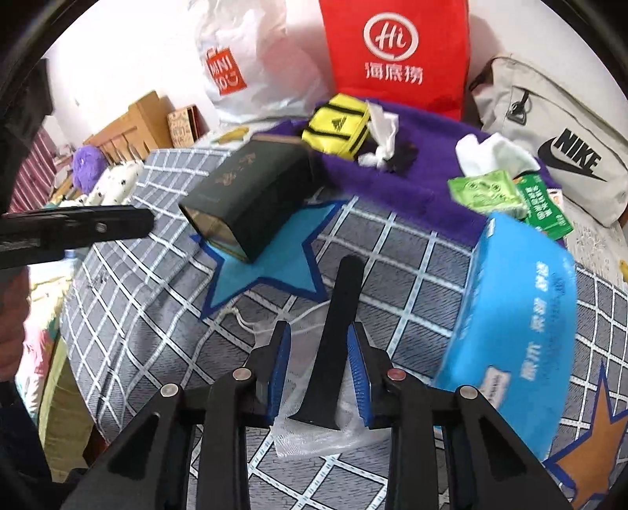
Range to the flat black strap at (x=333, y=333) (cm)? Around 16.9 cm.
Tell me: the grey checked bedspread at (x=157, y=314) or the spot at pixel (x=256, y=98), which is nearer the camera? Should be the grey checked bedspread at (x=157, y=314).
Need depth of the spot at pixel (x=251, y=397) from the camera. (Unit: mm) Its depth is about 68 mm.
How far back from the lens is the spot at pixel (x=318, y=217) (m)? 0.234 m from the camera.
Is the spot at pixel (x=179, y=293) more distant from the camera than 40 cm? no
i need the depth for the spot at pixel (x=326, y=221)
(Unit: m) It's roughly 0.229 m from the lens.
